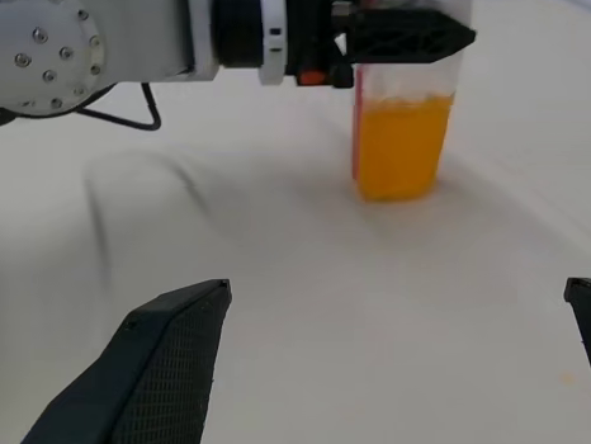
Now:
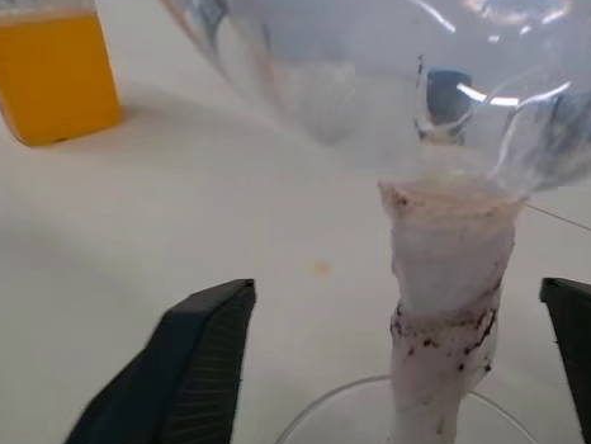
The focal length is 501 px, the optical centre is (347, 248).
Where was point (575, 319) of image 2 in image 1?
on the gripper
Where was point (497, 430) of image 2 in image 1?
out of view
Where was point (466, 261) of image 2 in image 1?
out of view
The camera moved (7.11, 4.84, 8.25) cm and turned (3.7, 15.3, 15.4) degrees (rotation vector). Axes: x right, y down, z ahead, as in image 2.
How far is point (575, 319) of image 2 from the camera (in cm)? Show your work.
Same point in image 1: it moves with the camera, so can't triangulate
Estimated depth ≈ 9.1 cm
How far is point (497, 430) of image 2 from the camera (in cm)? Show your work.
Same point in image 1: out of view, so can't triangulate
Estimated depth ≈ 12.2 cm
